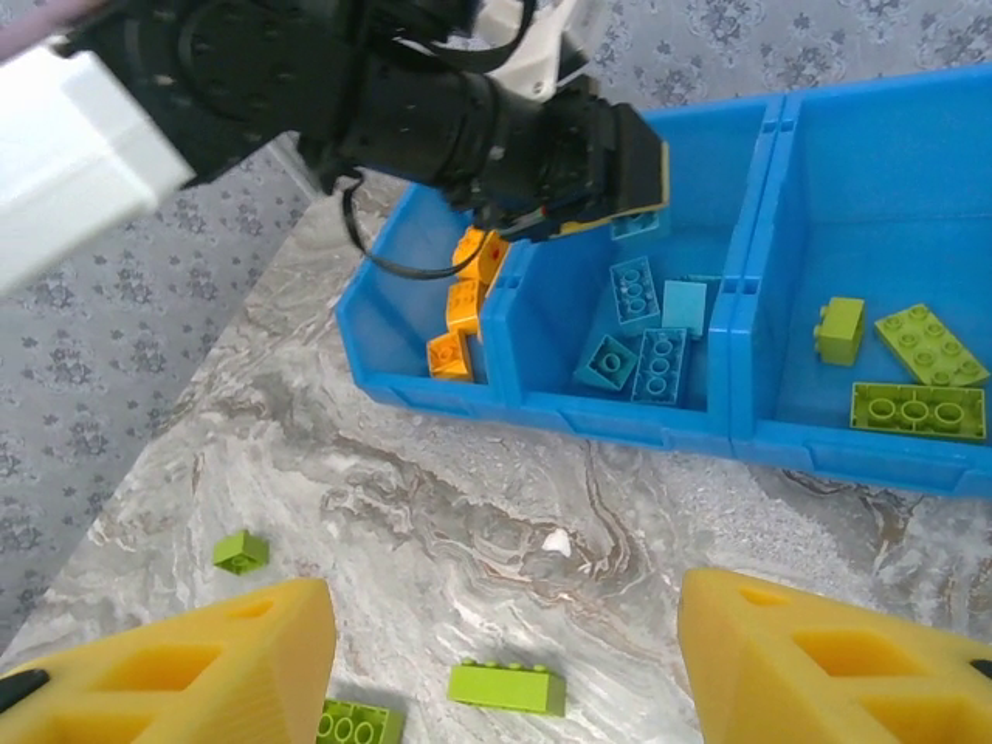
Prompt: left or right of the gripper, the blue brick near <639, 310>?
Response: Right, judging by the image.

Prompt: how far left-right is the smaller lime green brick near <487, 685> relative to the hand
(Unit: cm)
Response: Around 0.7 cm left.

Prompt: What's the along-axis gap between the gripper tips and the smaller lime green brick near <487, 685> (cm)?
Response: Approximately 17.1 cm.

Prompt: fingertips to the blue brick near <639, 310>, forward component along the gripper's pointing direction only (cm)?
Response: The blue brick near <639, 310> is 37.1 cm ahead.

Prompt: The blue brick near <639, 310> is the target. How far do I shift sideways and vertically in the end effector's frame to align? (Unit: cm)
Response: It's 10.9 cm right and 8.3 cm down in the gripper's frame.

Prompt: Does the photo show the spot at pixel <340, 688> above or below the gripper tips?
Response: In the photo, the spot at pixel <340, 688> is below the gripper tips.

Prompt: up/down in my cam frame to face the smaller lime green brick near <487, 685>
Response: Move down in the image.

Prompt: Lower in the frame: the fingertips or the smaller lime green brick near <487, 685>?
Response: In the frame, the smaller lime green brick near <487, 685> appears lower than the fingertips.

